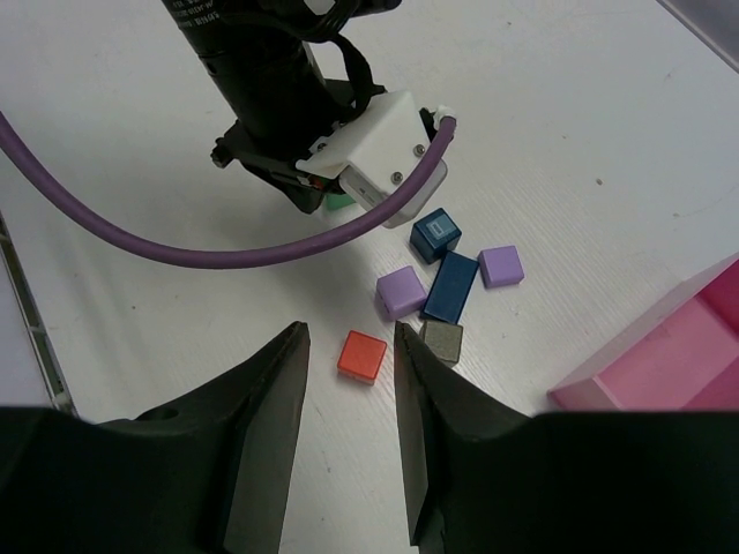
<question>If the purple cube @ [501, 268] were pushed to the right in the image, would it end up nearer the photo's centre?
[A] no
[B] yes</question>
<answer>A</answer>
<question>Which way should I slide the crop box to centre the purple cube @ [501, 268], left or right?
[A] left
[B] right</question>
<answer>B</answer>
